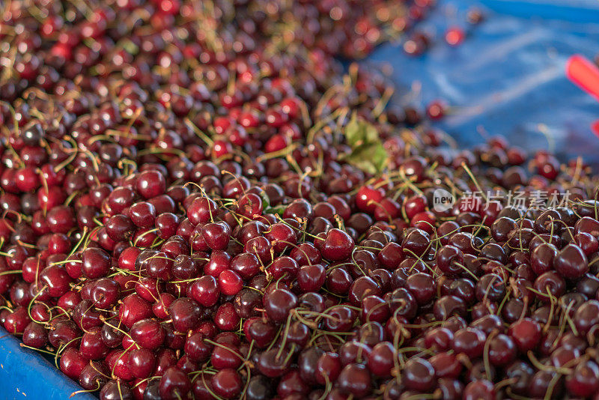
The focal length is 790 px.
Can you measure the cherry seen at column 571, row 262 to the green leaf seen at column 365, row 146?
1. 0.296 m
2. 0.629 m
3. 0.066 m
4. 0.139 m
1
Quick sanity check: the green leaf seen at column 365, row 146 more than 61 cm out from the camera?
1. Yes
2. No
1
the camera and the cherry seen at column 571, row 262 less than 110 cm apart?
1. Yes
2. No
1
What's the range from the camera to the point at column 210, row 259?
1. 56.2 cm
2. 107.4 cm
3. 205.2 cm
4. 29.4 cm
1
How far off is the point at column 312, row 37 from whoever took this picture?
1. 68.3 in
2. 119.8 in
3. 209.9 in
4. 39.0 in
4
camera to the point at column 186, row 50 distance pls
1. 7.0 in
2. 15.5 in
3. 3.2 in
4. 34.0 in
4
